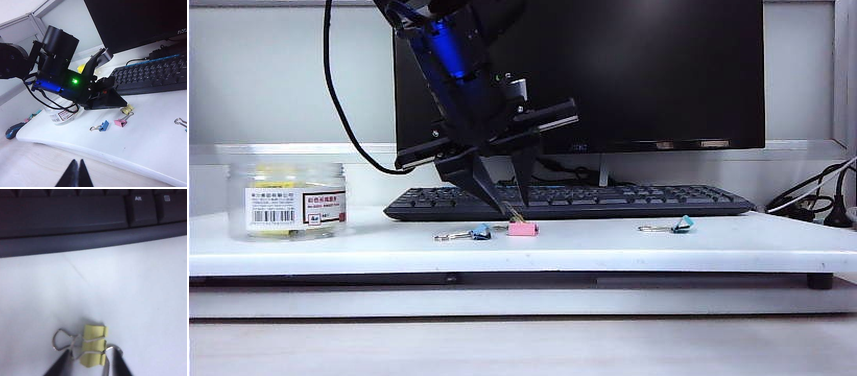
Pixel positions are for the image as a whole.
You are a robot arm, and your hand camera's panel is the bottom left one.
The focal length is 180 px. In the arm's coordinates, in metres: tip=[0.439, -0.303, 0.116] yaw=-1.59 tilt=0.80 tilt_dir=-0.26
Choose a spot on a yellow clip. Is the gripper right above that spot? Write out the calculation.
Yellow clip: at (94, 345)
Where the gripper would land: (87, 349)
Gap right in the image ≈ 0.004 m
Gap up in the image ≈ 0.002 m
Image right, in the arm's axes = (cos(yaw), sin(yaw)) = (cos(-1.59), sin(-1.59)) = (-0.019, -1.000)
Image up, in the arm's axes = (-sin(yaw), cos(yaw)) = (1.000, -0.019)
Move = gap right * image right + gap up * image up = 0.004 * (-0.019, -1.000) + 0.002 * (1.000, -0.019) = (0.002, -0.004) m
Target = tip + move = (0.439, -0.303) + (0.002, -0.004) = (0.441, -0.307) m
Distance to move = sqrt(0.002^2 + (-0.004)^2) = 0.004 m
Lined up (within 0.02 m)? 0.004 < 0.02, so yes
